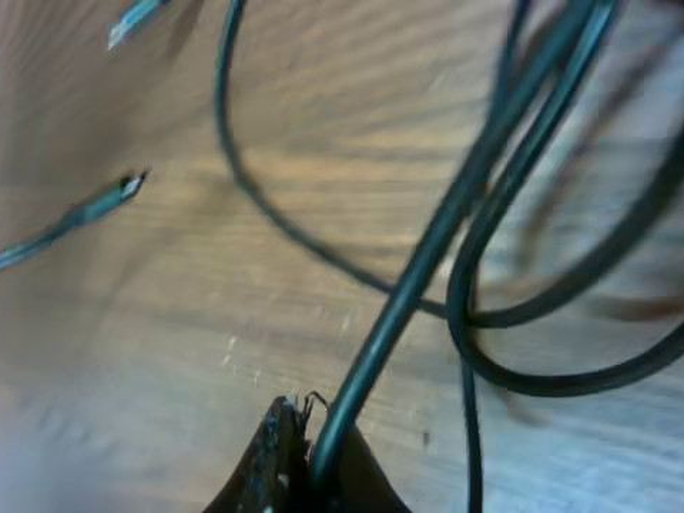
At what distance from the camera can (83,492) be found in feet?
1.022

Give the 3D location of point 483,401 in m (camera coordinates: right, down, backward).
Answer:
(0.045, 0.046, -0.149)

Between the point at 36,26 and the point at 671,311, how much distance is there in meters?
0.359

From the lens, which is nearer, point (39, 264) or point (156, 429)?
point (156, 429)

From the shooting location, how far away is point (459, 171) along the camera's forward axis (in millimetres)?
145

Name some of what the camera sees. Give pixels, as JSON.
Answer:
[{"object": "black strand", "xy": [468, 200]}]

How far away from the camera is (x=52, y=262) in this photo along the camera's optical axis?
11.87 inches

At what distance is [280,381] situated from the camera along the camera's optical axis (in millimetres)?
197

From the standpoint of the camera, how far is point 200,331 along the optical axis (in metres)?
0.222

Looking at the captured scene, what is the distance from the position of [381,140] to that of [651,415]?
0.365ft

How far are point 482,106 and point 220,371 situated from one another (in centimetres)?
16.1

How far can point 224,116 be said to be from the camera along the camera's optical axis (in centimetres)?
19.8

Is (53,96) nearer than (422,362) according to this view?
No

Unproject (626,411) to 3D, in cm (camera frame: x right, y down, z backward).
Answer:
(7.6, 4.2, -12.7)

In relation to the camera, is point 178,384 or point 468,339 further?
point 178,384

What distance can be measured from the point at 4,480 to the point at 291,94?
44.2 cm

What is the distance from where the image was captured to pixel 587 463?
0.134 metres

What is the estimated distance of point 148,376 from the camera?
25.2 cm
